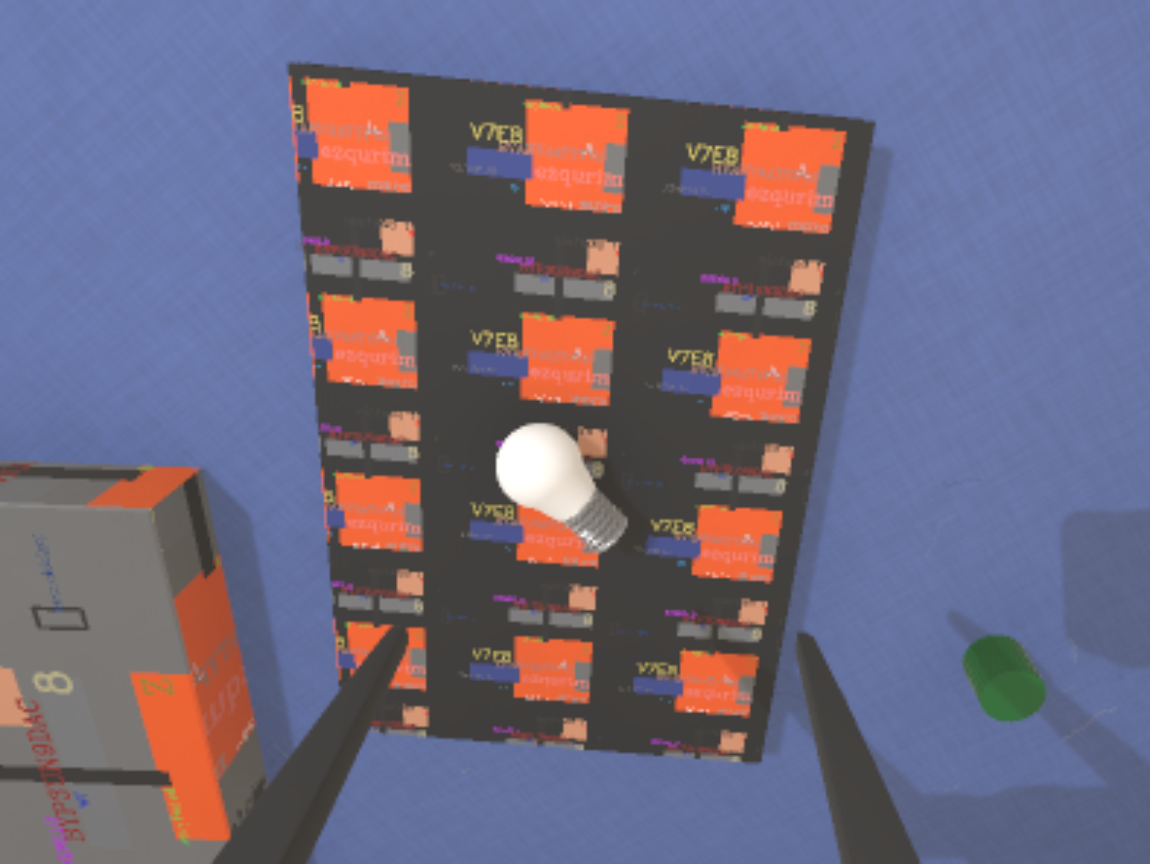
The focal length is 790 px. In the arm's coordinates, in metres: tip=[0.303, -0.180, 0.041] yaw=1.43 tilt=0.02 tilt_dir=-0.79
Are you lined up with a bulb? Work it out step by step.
Bulb: at (558, 483)
Where the gripper would land: (633, 425)
Gap right in the image ≈ -0.018 m
Gap up in the image ≈ -0.008 m
Image right, in the arm's axes = (cos(yaw), sin(yaw)) = (cos(1.43), sin(1.43)) = (0.140, 0.990)
Image up, in the arm's axes = (-sin(yaw), cos(yaw)) = (-0.990, 0.140)
Move = gap right × image right + gap up × image up = -0.018 × (0.140, 0.990) + (-0.008) × (-0.990, 0.140) = (0.005, -0.019) m
New position = tip + move = (0.303, -0.180) + (0.005, -0.019) = (0.308, -0.199) m
Distance to move = √(0.005² + (-0.019)²) = 0.01965 m
Lined up (within 0.02 m)? 0.01965 < 0.02, so yes
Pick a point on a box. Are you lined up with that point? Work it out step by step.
Box: at (77, 710)
Where the gripper would land: (633, 425)
Gap right in the image ≈ -0.174 m
Gap up in the image ≈ -0.098 m
Image right, in the arm's axes = (cos(yaw), sin(yaw)) = (cos(1.43), sin(1.43)) = (0.140, 0.990)
Image up, in the arm's axes = (-sin(yaw), cos(yaw)) = (-0.990, 0.140)
Move = gap right × image right + gap up × image up = -0.174 × (0.140, 0.990) + (-0.098) × (-0.990, 0.140) = (0.073, -0.186) m
New position = tip + move = (0.303, -0.180) + (0.073, -0.186) = (0.376, -0.366) m
Distance to move = √(0.073² + (-0.186)²) = 0.200 m
Lined up (within 0.02 m)? 0.200 ≥ 0.02, so no
